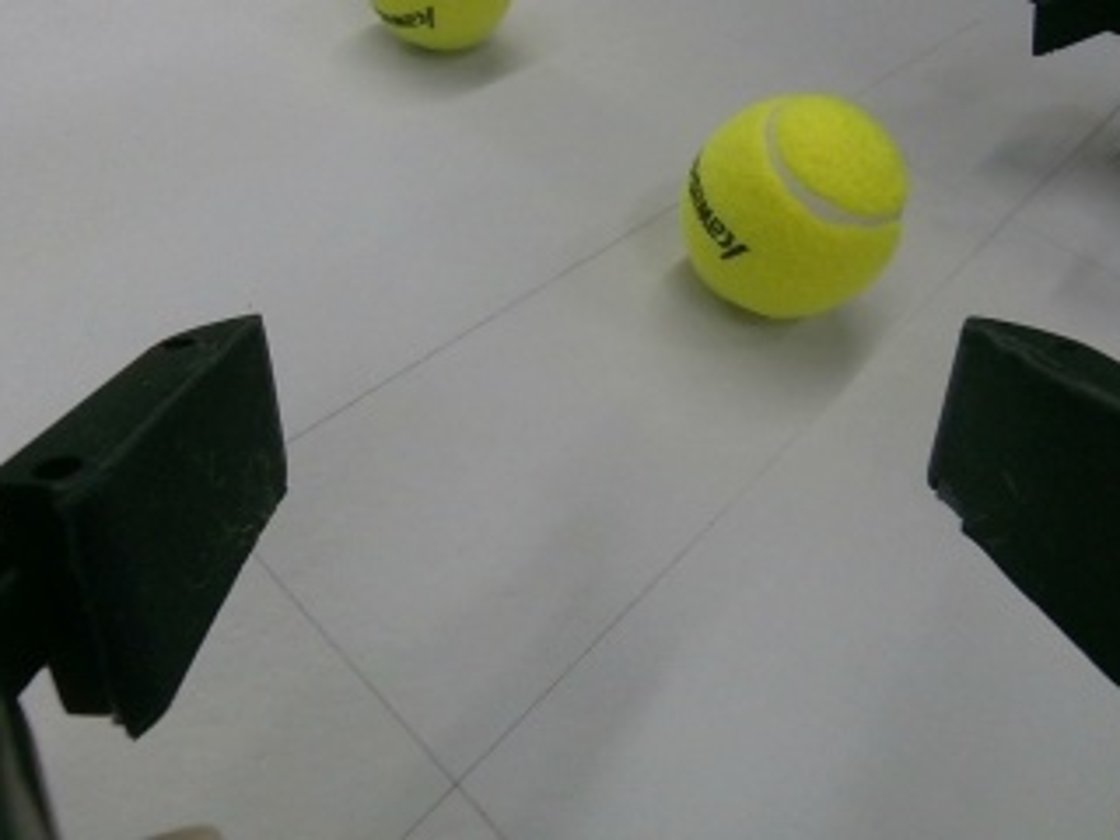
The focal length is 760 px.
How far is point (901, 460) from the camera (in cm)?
22.1
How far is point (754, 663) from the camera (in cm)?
17.5
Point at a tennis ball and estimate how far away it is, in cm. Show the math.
Position in the image: (799, 180)
Endpoints: (770, 317), (814, 97)
Apparent size = sqrt((814 - 770)^2 + (317 - 97)^2) = 224 px
True size ≈ 6.3 cm
Distance from the camera = focal length * true size / apparent size = 760 * 6.3 / 224 = 21.4 cm
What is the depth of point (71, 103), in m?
0.28
